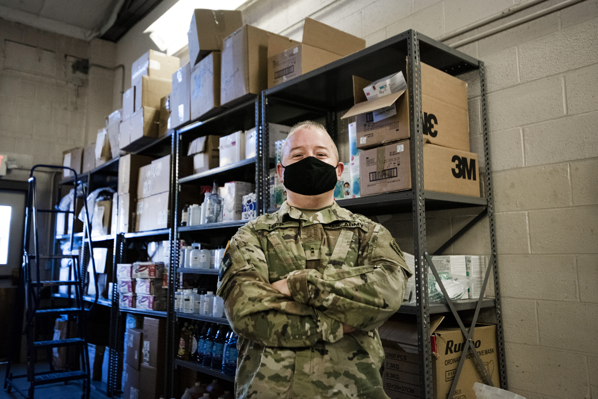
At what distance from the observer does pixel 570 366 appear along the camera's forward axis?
6.53 ft

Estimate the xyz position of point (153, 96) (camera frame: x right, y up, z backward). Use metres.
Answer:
(-1.31, 0.93, -4.07)

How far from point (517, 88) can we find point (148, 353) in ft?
10.4

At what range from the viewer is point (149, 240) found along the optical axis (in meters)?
4.64

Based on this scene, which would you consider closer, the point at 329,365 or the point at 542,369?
the point at 329,365

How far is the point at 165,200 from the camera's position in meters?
3.71

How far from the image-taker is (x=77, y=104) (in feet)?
20.6

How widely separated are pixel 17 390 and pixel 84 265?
139 centimetres

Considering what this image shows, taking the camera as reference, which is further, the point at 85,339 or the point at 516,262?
the point at 85,339

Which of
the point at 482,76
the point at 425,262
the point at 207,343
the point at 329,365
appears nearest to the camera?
the point at 329,365

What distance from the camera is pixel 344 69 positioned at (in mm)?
2416

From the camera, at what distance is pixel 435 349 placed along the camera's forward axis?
196 cm

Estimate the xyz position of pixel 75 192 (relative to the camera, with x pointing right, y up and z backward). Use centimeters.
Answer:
(-255, 8, -515)

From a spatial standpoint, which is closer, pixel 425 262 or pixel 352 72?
pixel 425 262

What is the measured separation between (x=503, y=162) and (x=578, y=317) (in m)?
0.79

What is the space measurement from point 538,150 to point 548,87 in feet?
0.98

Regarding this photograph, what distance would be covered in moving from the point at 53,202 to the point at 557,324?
6109mm

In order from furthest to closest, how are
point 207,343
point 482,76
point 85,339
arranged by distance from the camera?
point 85,339, point 207,343, point 482,76

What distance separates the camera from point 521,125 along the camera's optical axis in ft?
7.28

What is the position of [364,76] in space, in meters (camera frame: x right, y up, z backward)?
(0.37, 0.70, -2.56)

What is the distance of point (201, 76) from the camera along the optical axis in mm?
3164

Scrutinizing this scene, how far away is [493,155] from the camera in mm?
2320

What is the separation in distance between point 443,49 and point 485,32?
38 cm
